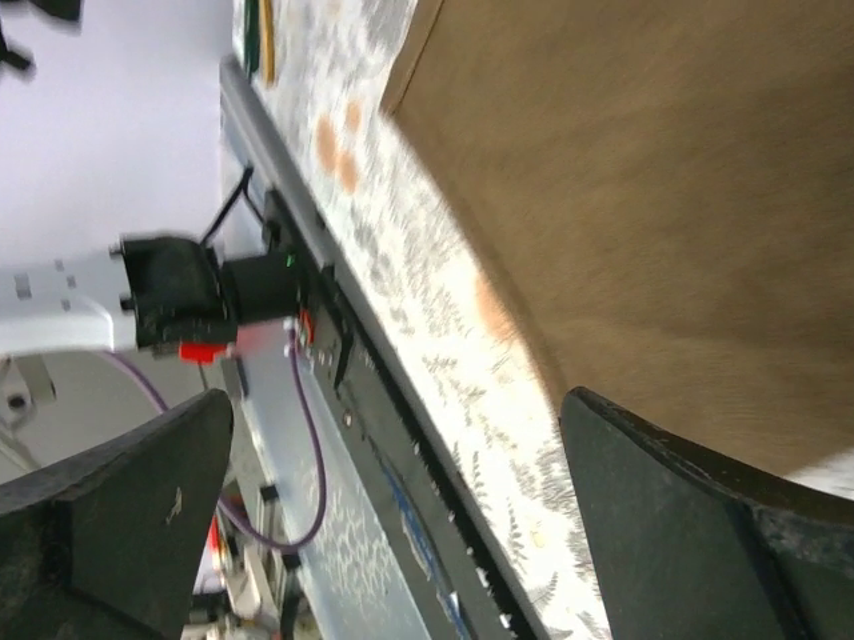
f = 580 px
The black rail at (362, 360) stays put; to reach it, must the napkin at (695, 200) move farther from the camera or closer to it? Farther
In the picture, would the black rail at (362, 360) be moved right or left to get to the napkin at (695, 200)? Right
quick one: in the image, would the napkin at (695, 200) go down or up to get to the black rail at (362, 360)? Down
